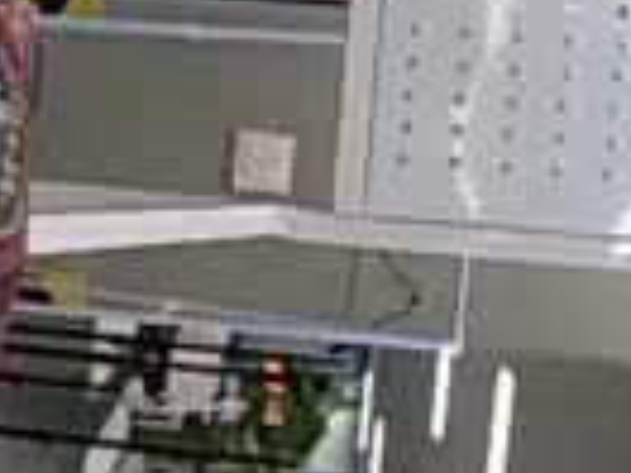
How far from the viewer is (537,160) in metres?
0.53

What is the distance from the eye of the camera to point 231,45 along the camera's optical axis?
218.1 centimetres

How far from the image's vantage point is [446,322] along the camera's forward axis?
7.330 ft

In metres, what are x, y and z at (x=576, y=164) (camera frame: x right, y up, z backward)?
(0.126, 0.036, -0.532)

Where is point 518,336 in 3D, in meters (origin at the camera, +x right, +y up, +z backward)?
(0.411, -0.204, -2.253)

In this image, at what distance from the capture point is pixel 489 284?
2239 mm

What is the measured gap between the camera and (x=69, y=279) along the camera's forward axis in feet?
7.34

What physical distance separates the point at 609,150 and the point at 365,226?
0.409 feet

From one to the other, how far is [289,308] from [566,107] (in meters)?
1.74

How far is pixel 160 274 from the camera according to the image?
2.23 meters

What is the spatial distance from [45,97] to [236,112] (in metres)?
0.42

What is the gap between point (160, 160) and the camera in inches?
86.84

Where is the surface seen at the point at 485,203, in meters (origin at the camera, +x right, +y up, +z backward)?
(0.082, 0.018, -0.534)

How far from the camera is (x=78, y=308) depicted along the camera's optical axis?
2245mm

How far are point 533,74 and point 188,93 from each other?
1.73m

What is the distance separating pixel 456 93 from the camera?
0.52 meters

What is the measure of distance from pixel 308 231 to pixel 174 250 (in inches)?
68.05
